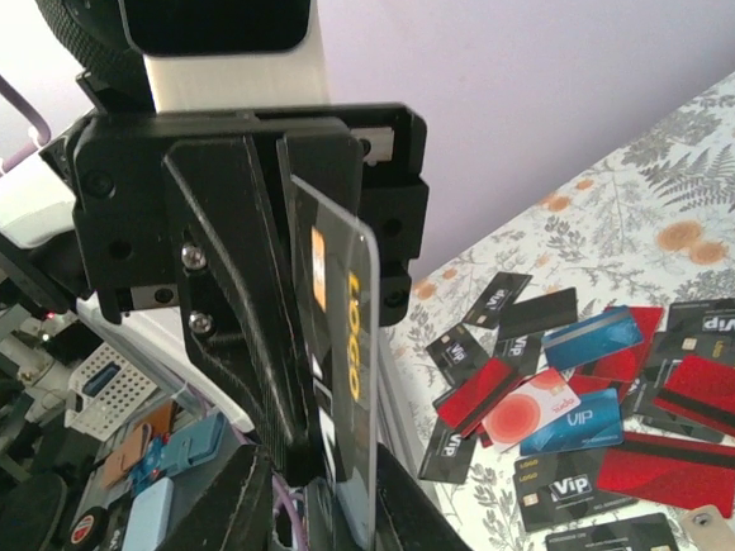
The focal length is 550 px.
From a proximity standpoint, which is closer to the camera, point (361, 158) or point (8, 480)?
point (361, 158)

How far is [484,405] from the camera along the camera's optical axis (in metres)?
0.558

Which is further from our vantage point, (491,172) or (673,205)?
(491,172)

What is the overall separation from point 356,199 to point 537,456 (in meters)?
0.424

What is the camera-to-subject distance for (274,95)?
14.3 centimetres

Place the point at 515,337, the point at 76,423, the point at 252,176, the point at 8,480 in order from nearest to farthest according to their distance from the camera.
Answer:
the point at 252,176 → the point at 515,337 → the point at 76,423 → the point at 8,480

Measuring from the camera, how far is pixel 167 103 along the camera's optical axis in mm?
136

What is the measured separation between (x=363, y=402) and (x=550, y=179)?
785 mm

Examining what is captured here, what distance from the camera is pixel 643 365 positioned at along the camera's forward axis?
0.493 m

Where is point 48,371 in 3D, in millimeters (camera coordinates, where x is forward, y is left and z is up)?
(1241, 775, -235)

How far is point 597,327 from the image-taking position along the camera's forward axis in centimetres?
55.0

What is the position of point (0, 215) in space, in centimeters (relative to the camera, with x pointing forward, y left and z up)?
(39.6, 28.8, 4.7)

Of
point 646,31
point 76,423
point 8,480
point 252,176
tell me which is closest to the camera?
point 252,176

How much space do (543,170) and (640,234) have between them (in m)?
0.210

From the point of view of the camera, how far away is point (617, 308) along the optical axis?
552mm

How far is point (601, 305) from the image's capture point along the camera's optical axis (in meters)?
0.570

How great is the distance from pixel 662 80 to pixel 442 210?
0.325 m

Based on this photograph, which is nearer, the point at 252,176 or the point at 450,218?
the point at 252,176

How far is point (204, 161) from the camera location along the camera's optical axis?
12.0 cm

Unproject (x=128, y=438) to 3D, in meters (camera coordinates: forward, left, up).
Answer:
(0.895, 0.411, -0.282)

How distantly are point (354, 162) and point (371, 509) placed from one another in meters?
0.080

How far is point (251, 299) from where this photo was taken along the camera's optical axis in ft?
0.335

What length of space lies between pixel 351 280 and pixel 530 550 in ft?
1.442
